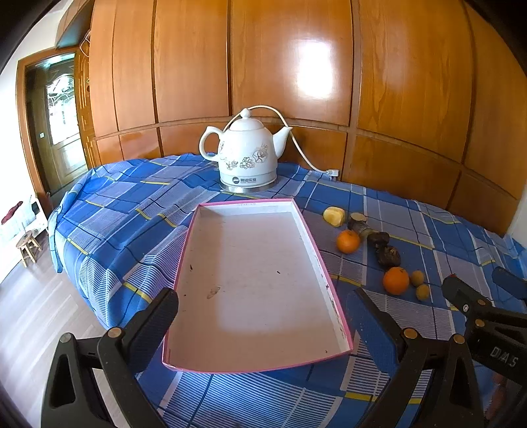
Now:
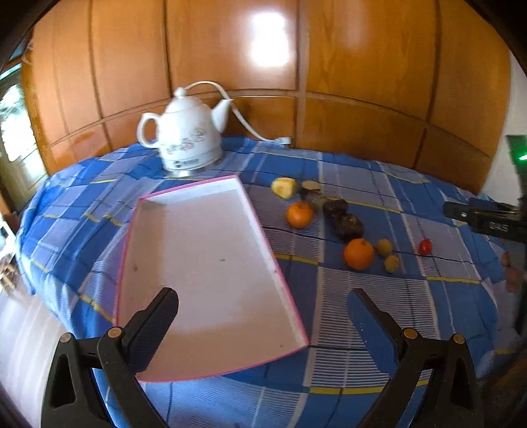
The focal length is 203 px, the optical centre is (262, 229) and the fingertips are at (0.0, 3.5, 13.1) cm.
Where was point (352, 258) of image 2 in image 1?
[389, 283]
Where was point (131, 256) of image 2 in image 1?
[188, 256]
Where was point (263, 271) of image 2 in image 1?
[314, 286]
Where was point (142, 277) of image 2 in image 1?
[196, 277]
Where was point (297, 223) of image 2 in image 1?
[346, 249]
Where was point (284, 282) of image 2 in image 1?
[334, 296]
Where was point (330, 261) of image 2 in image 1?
[371, 285]
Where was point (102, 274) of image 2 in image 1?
[154, 267]
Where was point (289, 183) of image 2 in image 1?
[339, 212]
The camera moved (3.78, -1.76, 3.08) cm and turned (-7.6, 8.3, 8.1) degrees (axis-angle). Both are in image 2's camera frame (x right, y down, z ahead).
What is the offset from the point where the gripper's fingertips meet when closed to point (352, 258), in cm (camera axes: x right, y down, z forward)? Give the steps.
Match in image 1: (389, 283)
Lens distortion: too large to triangulate
Estimated depth ≈ 23.7 cm
Right of the camera ≈ 11.3 cm
Down from the camera ≈ 3.6 cm
From the fingertips = (right, down, depth) - fingertips = (11.3, 3.6, 23.7) - (0.0, 3.5, 13.1) = (11.3, 0.1, 10.6) cm
Is that point where the fingertips would close? no
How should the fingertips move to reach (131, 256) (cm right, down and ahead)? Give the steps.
Match in image 1: (188, 256)
Lens distortion: too large to triangulate
Estimated depth ≈ 24.8 cm
Right of the camera ≈ -18.9 cm
Down from the camera ≈ 3.8 cm
From the fingertips = (right, down, depth) - fingertips = (-18.9, 3.8, 24.8) - (0.0, 3.5, 13.1) = (-18.9, 0.3, 11.7) cm
Is that point where the fingertips would close? no
